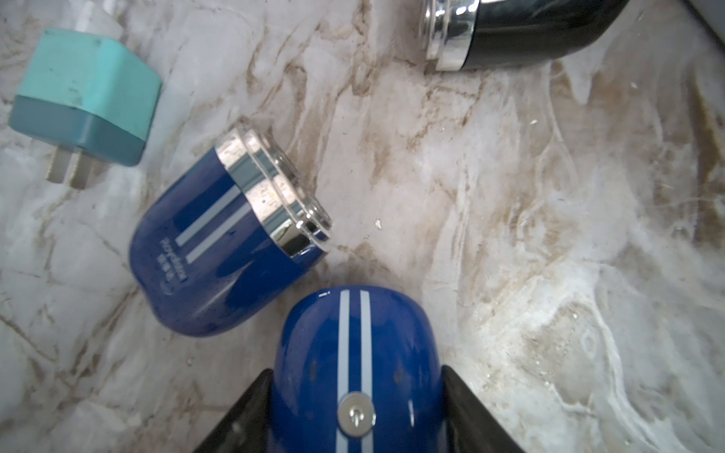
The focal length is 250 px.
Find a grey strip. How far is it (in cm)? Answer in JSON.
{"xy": [232, 192], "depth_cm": 8.4}
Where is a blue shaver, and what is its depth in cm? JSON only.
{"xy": [232, 234], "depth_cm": 8.2}
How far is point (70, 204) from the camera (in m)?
0.127
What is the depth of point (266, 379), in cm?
8.6
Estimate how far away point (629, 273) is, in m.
0.099
